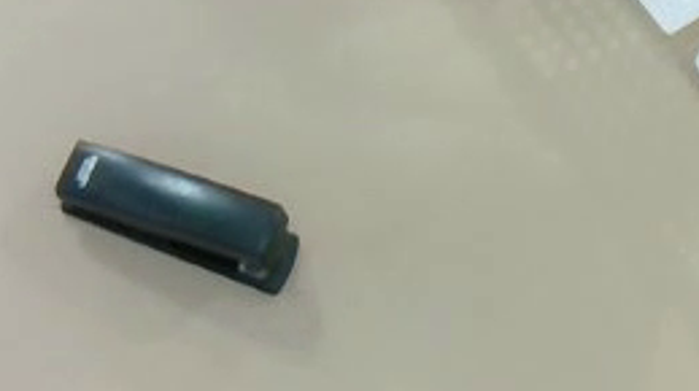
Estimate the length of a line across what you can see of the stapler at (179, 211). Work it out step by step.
Actual size ~ 11.9 cm
Edges: (66, 166), (294, 257)
Size in the image = sqrt((294 - 66)**2 + (257 - 166)**2) = 245 px
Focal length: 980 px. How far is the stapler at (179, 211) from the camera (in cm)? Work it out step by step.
Distance = focal length * actual size / size in the image = 980 * 11.9 / 245 = 47.6 cm
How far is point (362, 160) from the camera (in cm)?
51.3
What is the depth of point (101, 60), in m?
0.507
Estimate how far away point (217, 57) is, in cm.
51.8
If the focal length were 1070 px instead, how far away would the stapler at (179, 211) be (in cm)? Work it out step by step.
Distance = focal length * actual size / size in the image = 1070 * 11.9 / 245 = 52.0 cm
